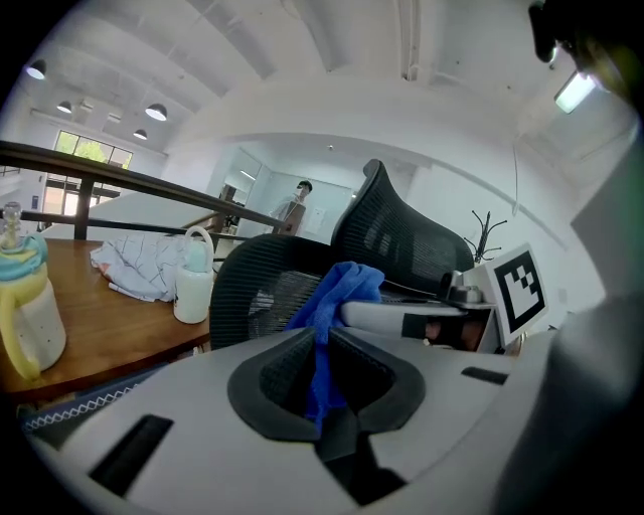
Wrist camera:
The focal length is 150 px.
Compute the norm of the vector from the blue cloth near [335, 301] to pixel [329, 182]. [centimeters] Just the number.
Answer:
388.2
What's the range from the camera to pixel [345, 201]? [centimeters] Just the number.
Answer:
346.5
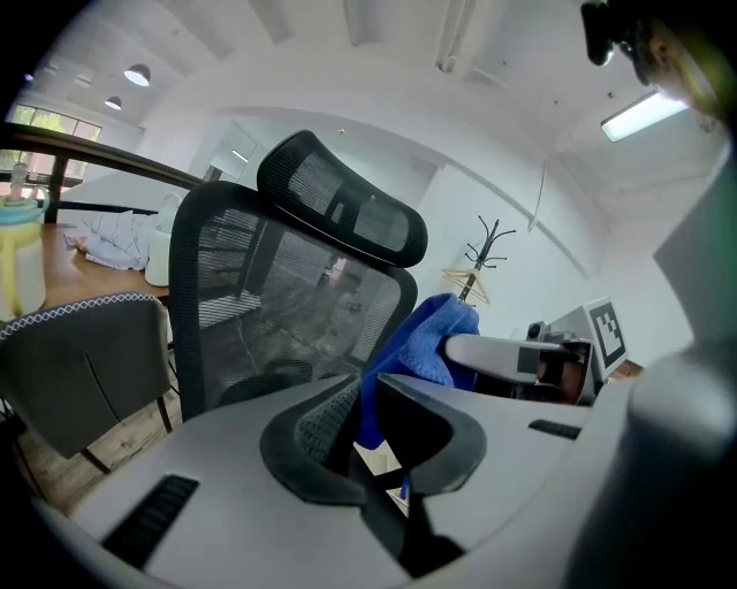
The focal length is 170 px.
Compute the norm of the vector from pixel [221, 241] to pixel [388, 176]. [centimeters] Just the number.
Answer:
355.9
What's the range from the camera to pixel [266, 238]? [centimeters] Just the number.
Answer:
25.1
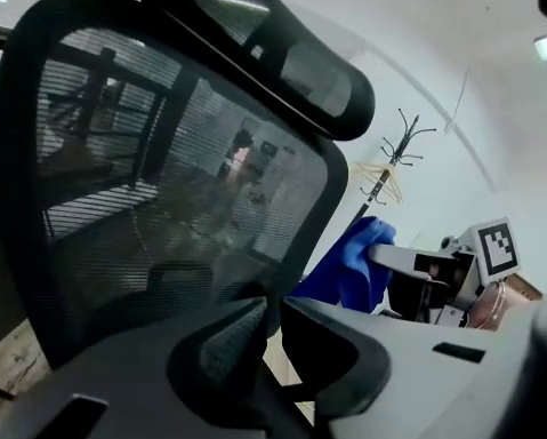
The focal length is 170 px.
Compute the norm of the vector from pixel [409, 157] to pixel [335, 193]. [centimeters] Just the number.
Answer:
140.6
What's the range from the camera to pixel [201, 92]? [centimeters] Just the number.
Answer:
15.3
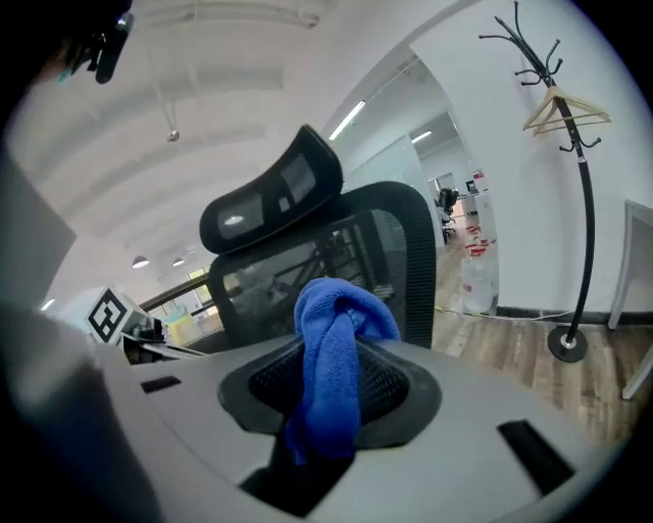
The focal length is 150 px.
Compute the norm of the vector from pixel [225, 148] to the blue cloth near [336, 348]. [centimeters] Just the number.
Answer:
442.0
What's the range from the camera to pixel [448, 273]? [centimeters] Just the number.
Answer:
175.7
